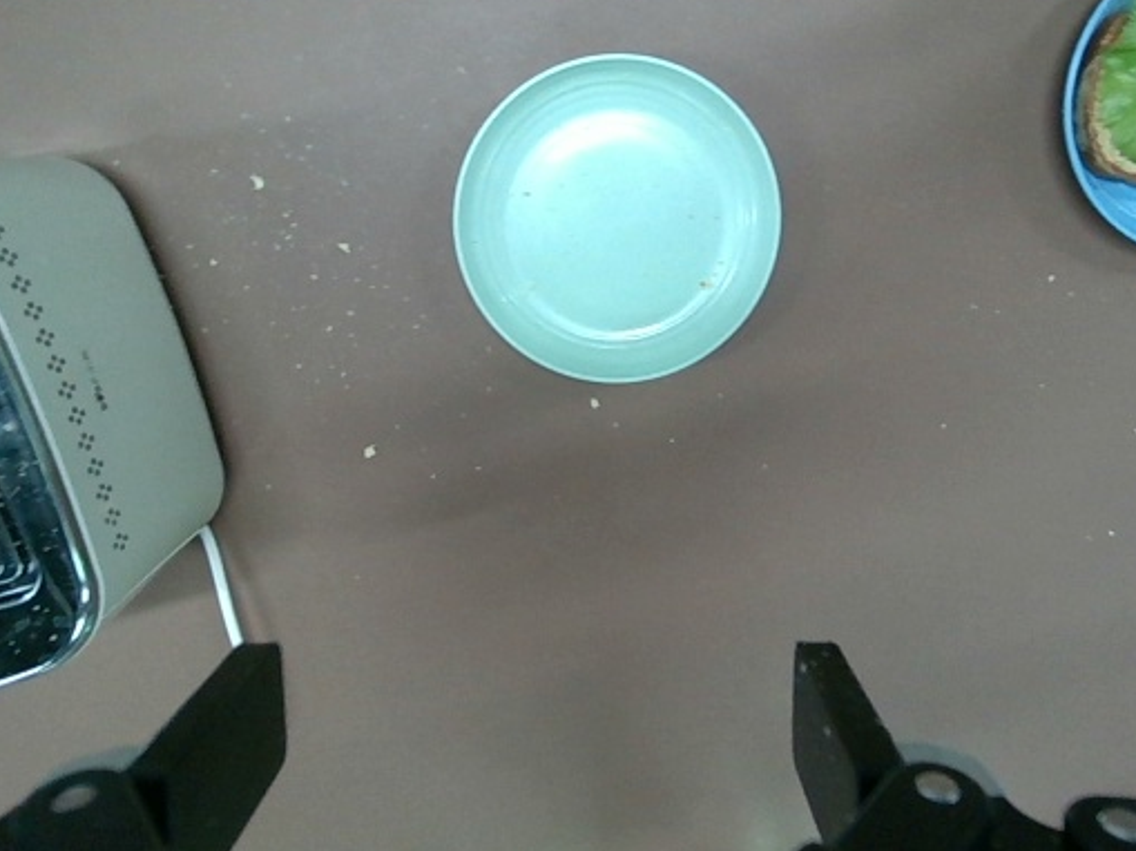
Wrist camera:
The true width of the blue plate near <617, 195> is 19.9 centimetres.
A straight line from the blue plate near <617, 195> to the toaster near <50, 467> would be 33.4 centimetres long.
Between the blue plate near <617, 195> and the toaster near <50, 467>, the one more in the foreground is the toaster.
